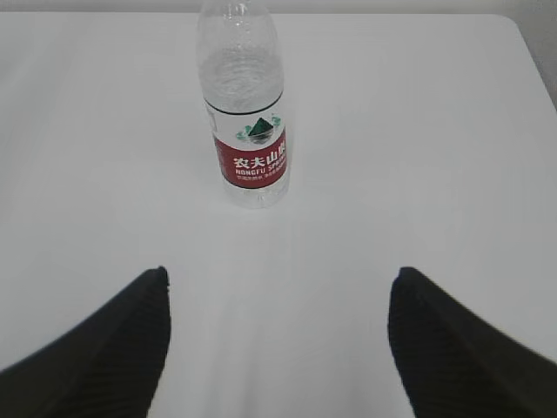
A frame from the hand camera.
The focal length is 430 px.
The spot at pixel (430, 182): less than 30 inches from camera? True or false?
true
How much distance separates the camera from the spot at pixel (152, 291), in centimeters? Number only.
10.3
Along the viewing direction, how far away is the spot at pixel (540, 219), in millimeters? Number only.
393
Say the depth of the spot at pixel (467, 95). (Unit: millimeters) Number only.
500
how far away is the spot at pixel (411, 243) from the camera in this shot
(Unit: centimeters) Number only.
38.3
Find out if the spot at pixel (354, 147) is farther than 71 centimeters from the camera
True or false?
false
